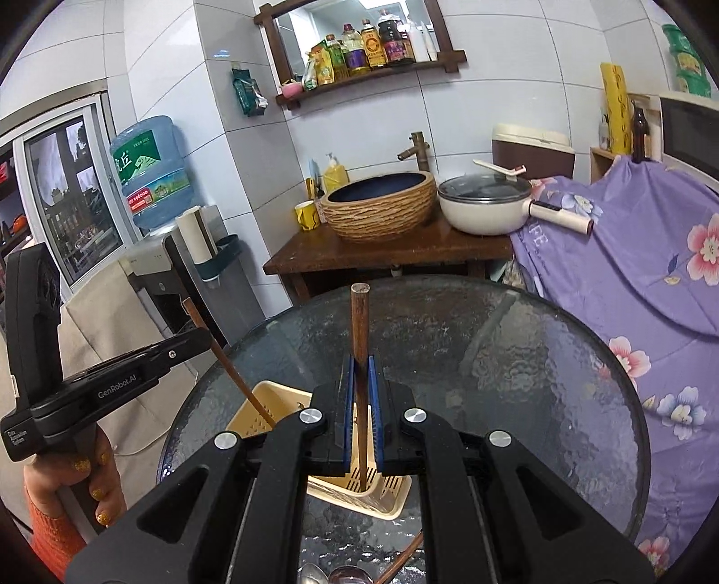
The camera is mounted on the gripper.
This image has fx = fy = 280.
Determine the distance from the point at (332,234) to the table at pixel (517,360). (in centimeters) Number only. 79.0
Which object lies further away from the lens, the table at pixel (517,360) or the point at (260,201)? point at (260,201)
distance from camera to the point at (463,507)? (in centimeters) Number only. 4.2
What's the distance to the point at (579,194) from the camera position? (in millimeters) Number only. 548
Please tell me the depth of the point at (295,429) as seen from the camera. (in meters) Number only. 0.070
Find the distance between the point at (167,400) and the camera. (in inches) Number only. 37.1
